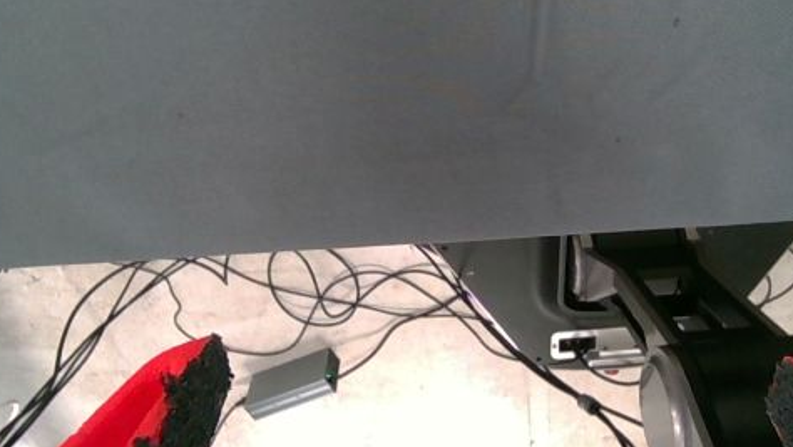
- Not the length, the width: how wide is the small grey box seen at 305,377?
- 0.09 m
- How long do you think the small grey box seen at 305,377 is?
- 0.22 m
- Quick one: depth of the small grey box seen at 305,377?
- 1.41 m
